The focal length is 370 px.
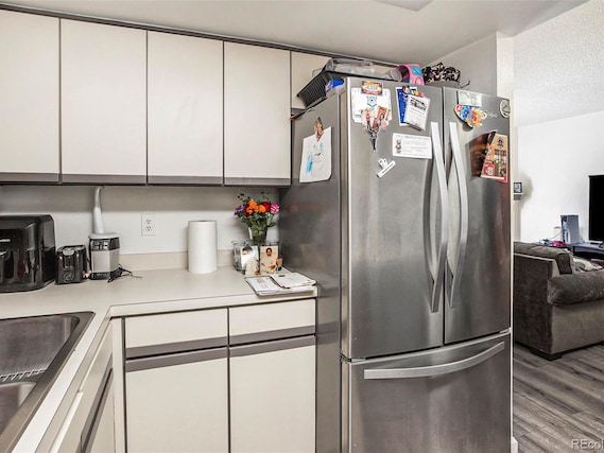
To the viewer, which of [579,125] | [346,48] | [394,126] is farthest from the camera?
[579,125]

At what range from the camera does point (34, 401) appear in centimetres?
76

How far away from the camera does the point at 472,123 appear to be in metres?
1.63

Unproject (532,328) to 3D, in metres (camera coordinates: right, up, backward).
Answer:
(1.94, -0.86, -3.08)

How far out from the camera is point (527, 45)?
9.34 ft

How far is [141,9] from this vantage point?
5.48 ft

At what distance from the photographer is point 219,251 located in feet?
7.28

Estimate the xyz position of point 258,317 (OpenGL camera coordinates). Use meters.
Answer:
(-0.19, -0.41, -1.63)

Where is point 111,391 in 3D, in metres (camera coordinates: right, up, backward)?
(-0.73, -0.64, -1.40)

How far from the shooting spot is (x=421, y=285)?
5.07 feet

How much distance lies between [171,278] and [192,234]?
0.26 m

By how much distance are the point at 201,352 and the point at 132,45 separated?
1.48 metres

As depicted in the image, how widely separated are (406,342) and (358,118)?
37.2 inches

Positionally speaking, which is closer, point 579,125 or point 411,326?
point 411,326

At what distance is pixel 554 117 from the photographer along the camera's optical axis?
531 cm

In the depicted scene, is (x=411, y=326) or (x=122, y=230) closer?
(x=411, y=326)

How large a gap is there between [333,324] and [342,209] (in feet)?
1.63

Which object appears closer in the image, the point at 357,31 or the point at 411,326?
the point at 411,326

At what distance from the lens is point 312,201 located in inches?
70.4

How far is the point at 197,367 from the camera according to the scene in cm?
154

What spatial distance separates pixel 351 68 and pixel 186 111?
2.78 ft

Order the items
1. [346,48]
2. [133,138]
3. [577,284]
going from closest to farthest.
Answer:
1. [133,138]
2. [346,48]
3. [577,284]

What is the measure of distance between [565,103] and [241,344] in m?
4.99
